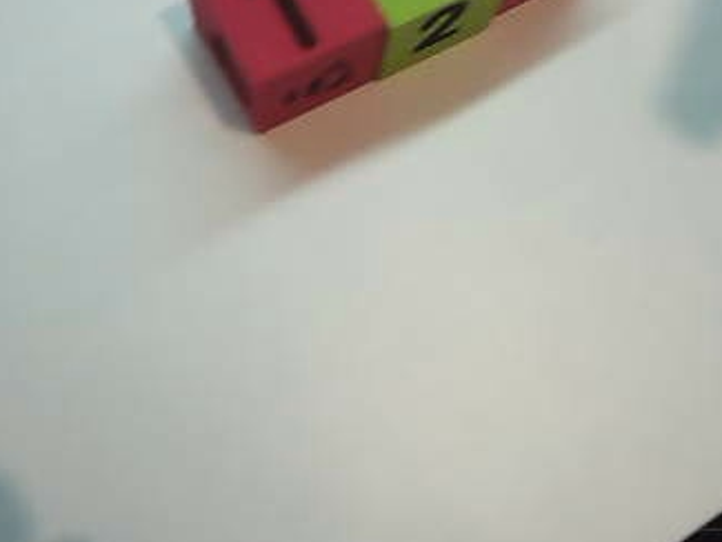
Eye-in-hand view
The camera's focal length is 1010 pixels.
Query: Depth to the point at (56, 480), please. Report lengths in meters.
Result: 0.346 metres, roughly.
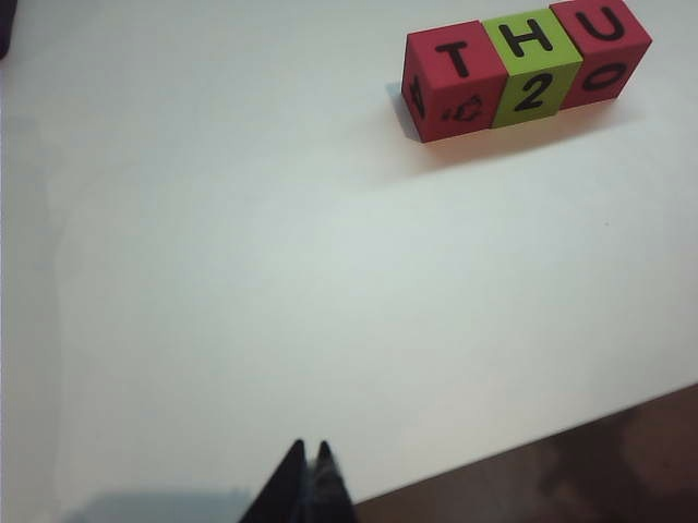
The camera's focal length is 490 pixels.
Query: Depth to the point at (228, 111), please. Report lengths in meters.
Result: 0.362 metres, roughly.
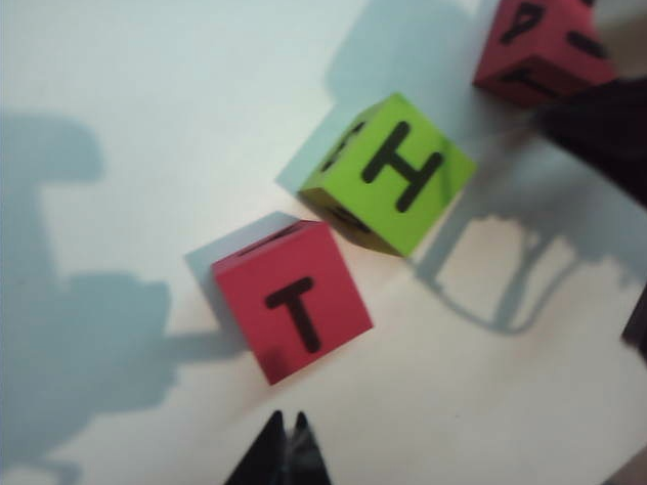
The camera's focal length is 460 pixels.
Query: Depth to the point at (579, 246), please. Report lengths in meters.
Result: 0.281 metres, roughly.
